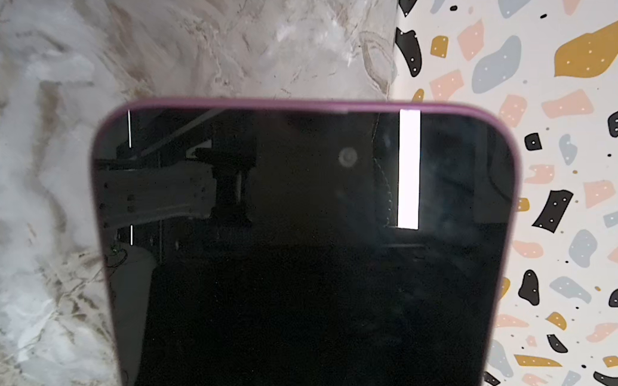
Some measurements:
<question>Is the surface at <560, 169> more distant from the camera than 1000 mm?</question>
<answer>No</answer>
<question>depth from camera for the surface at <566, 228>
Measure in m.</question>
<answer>0.468 m</answer>
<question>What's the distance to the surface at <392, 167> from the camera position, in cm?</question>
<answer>6.7 cm</answer>
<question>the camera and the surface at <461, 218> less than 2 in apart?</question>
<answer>No</answer>
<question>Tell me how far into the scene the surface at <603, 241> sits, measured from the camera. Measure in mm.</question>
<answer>449 mm</answer>
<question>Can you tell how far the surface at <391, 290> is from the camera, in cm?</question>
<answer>7.0 cm</answer>
